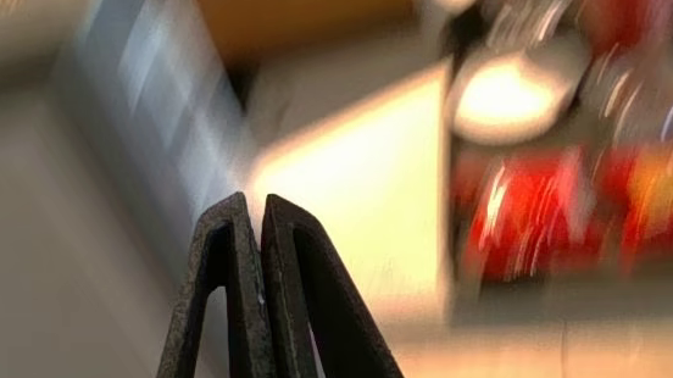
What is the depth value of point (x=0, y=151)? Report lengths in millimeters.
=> 331 millimeters.
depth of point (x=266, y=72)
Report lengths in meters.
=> 0.879 meters.
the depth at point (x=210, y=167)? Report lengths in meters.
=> 0.414 meters.
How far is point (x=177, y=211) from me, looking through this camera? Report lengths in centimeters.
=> 38.5 centimeters.
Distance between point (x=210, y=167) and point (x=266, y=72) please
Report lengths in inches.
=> 18.9 inches.
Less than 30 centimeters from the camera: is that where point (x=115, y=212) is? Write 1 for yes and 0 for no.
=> 0
